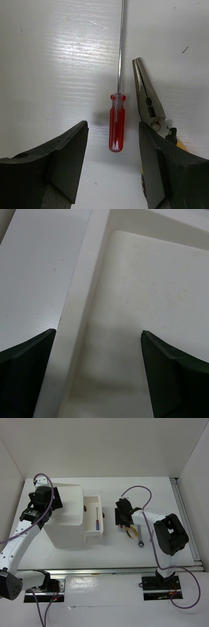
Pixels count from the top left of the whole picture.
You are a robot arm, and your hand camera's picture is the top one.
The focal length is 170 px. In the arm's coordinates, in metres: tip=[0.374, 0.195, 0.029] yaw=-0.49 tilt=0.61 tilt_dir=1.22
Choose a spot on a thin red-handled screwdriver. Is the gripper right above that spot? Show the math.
Thin red-handled screwdriver: at (117, 128)
Where the gripper would land: (112, 124)
Gap right in the picture ≈ 0.004 m
Gap up in the picture ≈ -0.005 m
Picture right, in the arm's axes = (cos(yaw), sin(yaw)) = (cos(-0.49), sin(-0.49)) = (0.882, -0.471)
Picture up, in the arm's axes = (-sin(yaw), cos(yaw)) = (0.471, 0.882)
Move = gap right × picture right + gap up × picture up = 0.004 × (0.882, -0.471) + (-0.005) × (0.471, 0.882) = (0.001, -0.006) m
Target = tip + move = (0.374, 0.195) + (0.001, -0.006) = (0.375, 0.189) m
Length of the move = √(0.001² + (-0.006)²) = 0.006 m
Lined up (within 0.02 m)? 0.006 < 0.02, so yes
